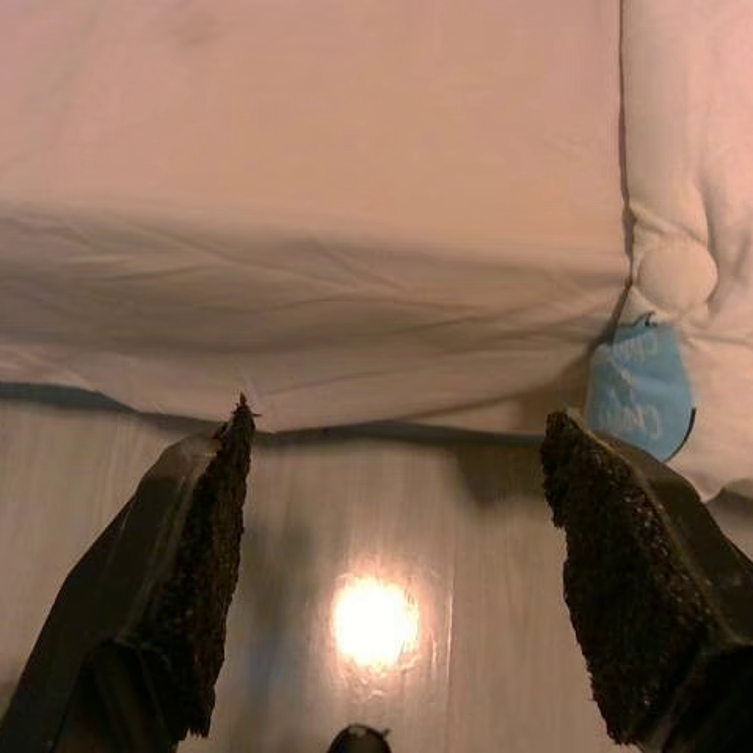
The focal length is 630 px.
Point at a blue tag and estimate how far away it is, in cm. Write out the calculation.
Location: (639, 392)
Edge pixels: (592, 357), (696, 407)
Span in the image = √((696 - 592)² + (407 - 357)²) = 115 px
True span ≈ 6.1 cm
Distance = focal length × true span / span in the image = 630 × 6.1 / 115 = 33.4 cm
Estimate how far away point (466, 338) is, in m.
0.381
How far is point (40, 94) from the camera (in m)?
0.370
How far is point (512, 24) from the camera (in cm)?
37.8
